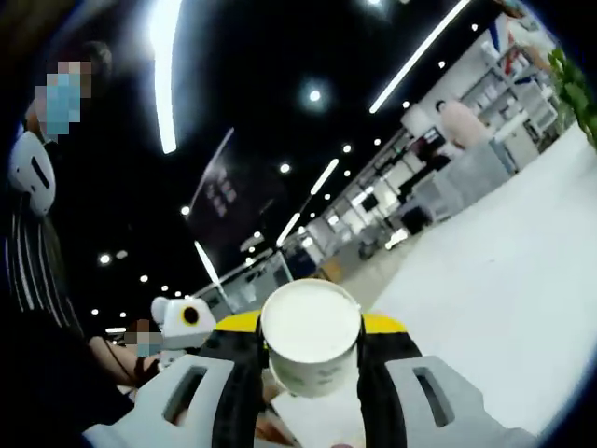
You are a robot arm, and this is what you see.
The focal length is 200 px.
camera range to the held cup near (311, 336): 8cm
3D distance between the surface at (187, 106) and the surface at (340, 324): 242cm
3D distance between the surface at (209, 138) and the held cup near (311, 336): 273cm
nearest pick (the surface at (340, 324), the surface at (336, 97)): the surface at (340, 324)
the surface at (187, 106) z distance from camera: 157cm
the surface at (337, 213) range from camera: 574cm
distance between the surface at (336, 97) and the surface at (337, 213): 344cm
